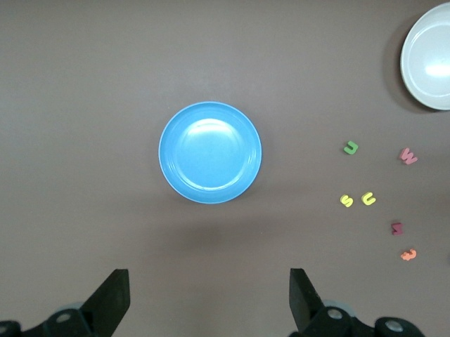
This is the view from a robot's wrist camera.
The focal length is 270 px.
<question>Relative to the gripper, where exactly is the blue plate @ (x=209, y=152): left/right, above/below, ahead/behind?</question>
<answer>2.5 centimetres left, 6.6 centimetres up and 38.4 centimetres forward to get there.</answer>
